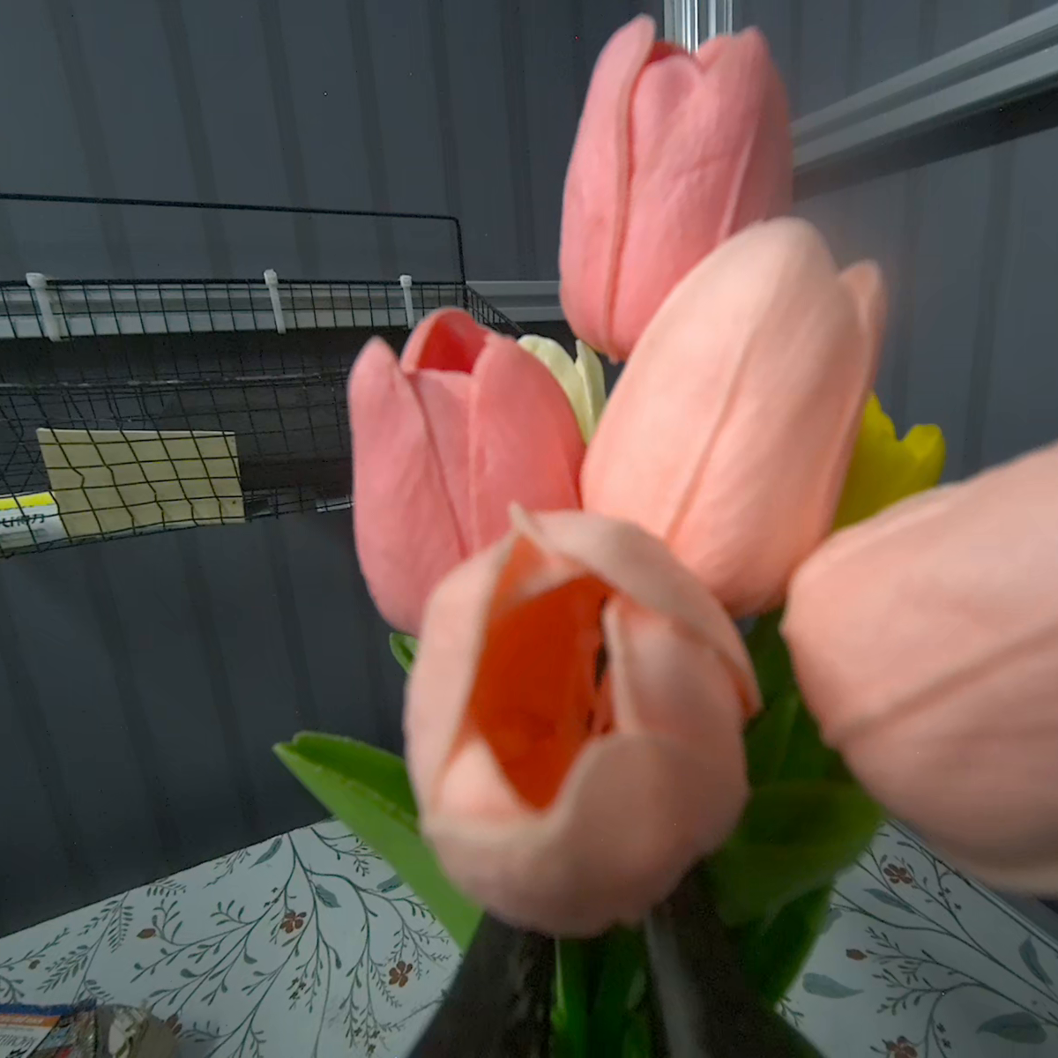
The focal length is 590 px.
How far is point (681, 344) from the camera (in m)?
0.069
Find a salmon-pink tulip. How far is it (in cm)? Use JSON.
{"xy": [681, 148], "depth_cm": 7.7}
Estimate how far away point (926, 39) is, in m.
0.363
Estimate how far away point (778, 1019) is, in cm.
6.2
